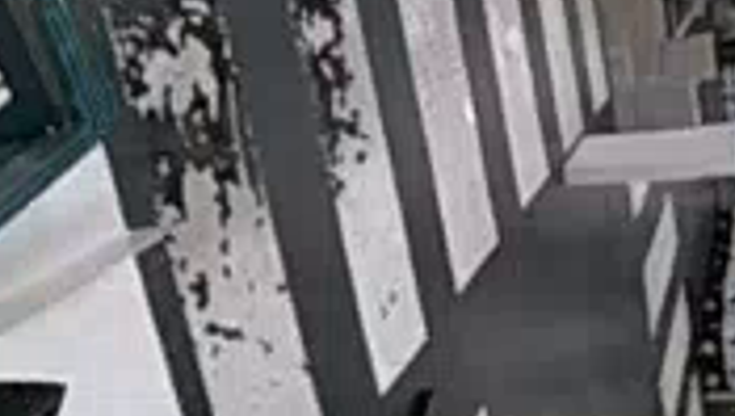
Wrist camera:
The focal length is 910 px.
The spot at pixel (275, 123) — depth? Approx. 7.3 feet
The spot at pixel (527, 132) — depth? Approx. 13.5 feet
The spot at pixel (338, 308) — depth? Approx. 8.0 feet
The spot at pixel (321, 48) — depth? Approx. 8.1 feet
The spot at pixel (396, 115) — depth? Approx. 9.4 feet
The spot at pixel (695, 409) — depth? Approx. 23.8 feet
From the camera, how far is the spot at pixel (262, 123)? Approx. 7.2 feet
